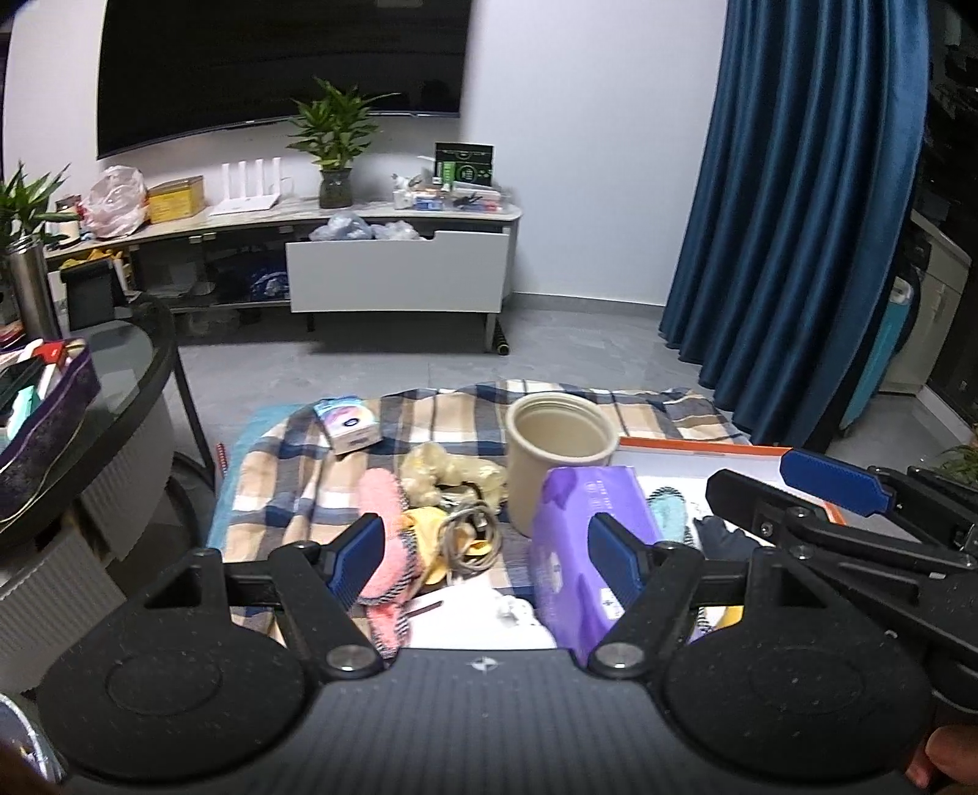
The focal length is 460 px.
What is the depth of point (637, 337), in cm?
162.1
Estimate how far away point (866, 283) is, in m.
0.693
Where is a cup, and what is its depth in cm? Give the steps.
Location: (551, 428)
Opposite edges: (507, 483), (592, 403)
Size in the image = sqrt((592 - 507)**2 + (483 - 403)**2) = 117 px
Real size ~ 9.3 cm
Depth = focal length * real size / size in the image = 460 * 9.3 / 117 = 36.6 cm
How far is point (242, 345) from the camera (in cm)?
130.0
